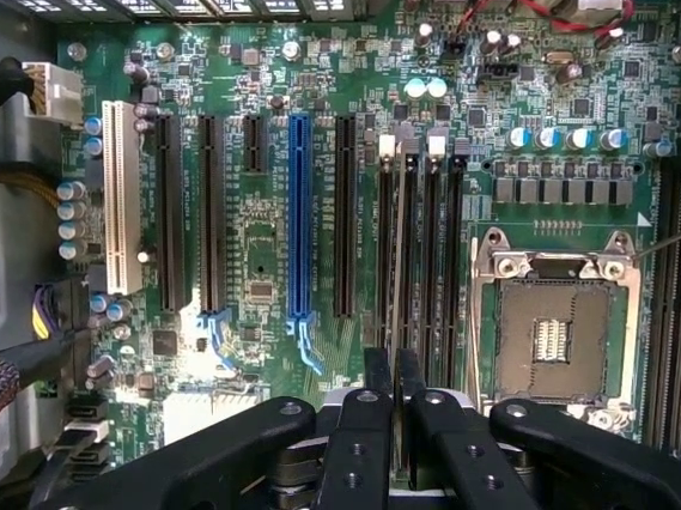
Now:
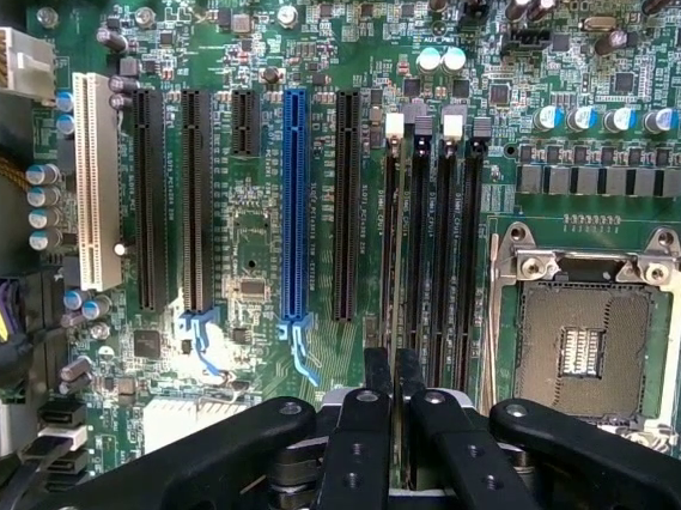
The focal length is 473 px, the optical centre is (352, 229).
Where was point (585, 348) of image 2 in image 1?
[555, 337]
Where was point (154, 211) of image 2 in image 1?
[174, 222]
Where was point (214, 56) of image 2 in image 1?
[227, 86]
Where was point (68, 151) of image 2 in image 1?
[95, 170]
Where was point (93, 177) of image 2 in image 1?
[120, 193]
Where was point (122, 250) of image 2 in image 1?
[145, 258]
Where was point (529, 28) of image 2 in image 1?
[500, 61]
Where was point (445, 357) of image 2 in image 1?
[434, 348]
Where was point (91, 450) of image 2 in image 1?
[112, 443]
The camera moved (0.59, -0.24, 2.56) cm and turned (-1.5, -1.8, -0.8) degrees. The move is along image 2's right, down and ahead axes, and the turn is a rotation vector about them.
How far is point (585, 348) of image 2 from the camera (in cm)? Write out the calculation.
Same point in image 1: (555, 337)
Lens distortion: small
Corrected for the turn = (555, 337) rotated by (1.5, 1.8, 0.8) degrees = (570, 328)
Disparity in y = 328 - 348 = -20 px
Pixels from centre = 328 - 229 = 99 px
Depth = (focal length * move down - pixels from centre * move ahead) / disparity = (473 * (-0.24) - 99 * 2.56) / (-20) = (-113.52 - 253.44) / (-20) = -366.96 / (-20) = 18.3 cm
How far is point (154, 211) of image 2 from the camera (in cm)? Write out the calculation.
Same point in image 1: (174, 222)
Lens distortion: small
Corrected for the turn = (174, 222) rotated by (1.5, 1.8, 0.8) degrees = (191, 207)
Disparity in x = 191 - 154 = 37 px
Pixels from centre = 191 - 352 = -161 px
Depth = (focal length * move right - pixels from centre * move ahead) / disparity = (473 * 0.59 - (-161) * 2.56) / 37 = (279.07 - (-412.16)) / 37 = 691.23 / 37 = 18.7 cm
